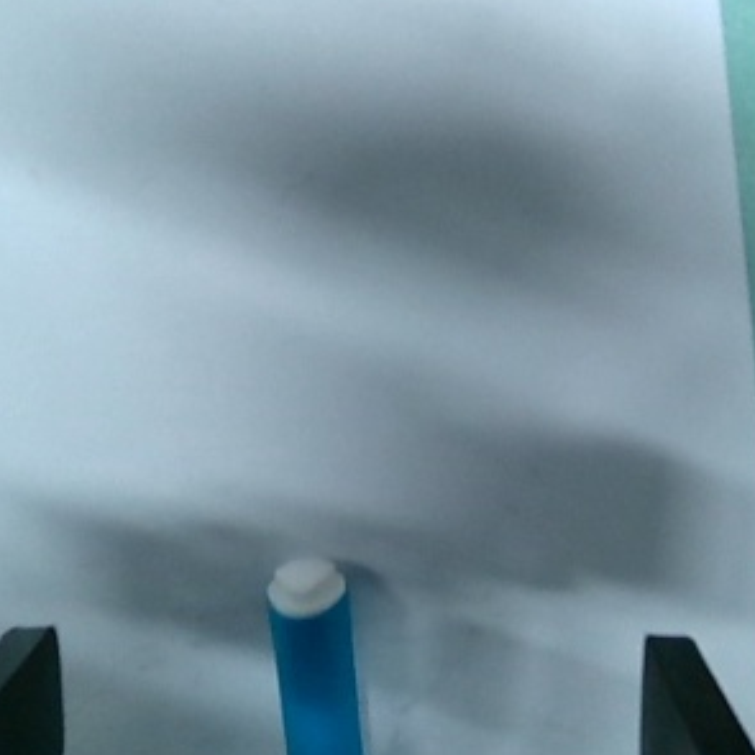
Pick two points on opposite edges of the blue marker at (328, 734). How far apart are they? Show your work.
True span ≈ 1.5 cm
Edge pixels: (284, 739), (360, 731)
Span in the image = sqrt((360 - 284)^2 + (739 - 731)^2) = 76 px
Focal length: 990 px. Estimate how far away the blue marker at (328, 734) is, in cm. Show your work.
Depth = focal length * true span / span in the image = 990 * 1.5 / 76 = 19.5 cm
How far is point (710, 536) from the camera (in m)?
0.194
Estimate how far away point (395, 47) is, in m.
0.172
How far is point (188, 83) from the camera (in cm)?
17.6
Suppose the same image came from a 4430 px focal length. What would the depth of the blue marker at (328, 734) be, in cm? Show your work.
Depth = focal length * true span / span in the image = 4430 * 1.5 / 76 = 87.4 cm
